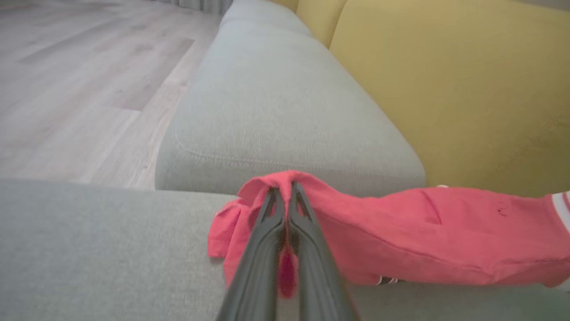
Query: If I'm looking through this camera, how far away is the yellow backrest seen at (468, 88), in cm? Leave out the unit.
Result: 45.2
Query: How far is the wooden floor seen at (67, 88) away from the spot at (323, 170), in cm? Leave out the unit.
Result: 123.8
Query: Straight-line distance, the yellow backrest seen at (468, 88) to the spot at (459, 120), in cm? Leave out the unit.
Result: 6.7
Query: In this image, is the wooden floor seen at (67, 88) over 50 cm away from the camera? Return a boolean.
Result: true
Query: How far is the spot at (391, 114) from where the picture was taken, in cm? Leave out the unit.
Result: 66.8
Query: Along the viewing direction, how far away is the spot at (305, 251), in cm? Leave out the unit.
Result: 6.9
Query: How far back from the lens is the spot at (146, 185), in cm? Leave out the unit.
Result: 67.0
